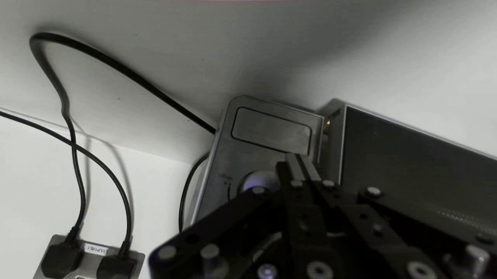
How long is the wide flat button in reality?
6.0 cm
In three-dimensional space, how far apart are the grey control panel at column 248, row 155 and the wide flat button at column 271, row 130?
2.8 cm
I want to know how far the wide flat button is from the camera.
20.2 cm
Depth to the grey control panel, please.
19.0 cm
